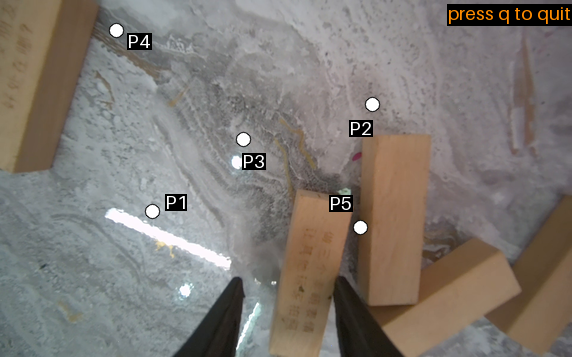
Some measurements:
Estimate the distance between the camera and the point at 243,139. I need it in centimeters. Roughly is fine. 10
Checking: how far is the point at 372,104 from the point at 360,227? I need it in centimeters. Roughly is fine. 6
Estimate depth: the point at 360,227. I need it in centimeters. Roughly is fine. 10
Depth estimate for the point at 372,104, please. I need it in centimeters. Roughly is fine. 10
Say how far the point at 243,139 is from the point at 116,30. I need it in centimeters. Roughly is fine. 7
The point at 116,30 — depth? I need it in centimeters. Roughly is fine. 9
